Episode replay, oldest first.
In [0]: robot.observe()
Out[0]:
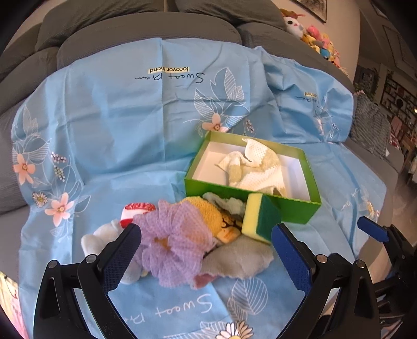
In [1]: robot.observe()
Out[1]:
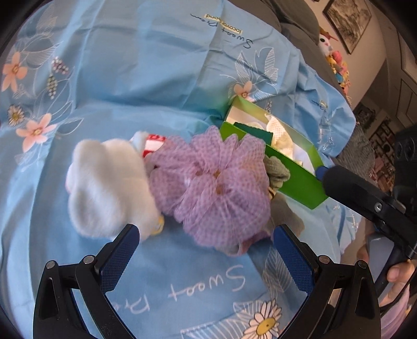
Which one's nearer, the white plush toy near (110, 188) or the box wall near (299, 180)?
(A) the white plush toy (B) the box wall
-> (A)
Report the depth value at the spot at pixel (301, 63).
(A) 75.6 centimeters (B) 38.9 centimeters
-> (B)
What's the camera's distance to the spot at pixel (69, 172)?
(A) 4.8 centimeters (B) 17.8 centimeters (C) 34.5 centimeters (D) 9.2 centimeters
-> (D)
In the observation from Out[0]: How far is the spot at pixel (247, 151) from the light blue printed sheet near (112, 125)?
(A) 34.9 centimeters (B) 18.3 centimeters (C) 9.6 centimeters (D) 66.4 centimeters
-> (A)
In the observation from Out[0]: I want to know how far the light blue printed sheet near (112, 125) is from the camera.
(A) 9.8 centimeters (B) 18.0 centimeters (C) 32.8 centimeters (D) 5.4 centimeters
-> (C)
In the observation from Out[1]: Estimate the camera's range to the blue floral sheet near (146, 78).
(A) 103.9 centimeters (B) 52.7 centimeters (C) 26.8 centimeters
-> (C)
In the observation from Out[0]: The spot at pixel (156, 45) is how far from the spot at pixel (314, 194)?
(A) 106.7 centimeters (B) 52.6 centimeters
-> (B)
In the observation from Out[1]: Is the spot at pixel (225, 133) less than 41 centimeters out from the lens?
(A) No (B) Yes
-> (B)
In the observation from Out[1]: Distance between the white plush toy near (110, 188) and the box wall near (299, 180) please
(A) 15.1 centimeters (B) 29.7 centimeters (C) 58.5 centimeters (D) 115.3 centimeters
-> (B)
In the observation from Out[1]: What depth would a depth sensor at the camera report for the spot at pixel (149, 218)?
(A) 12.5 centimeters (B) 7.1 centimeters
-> (A)
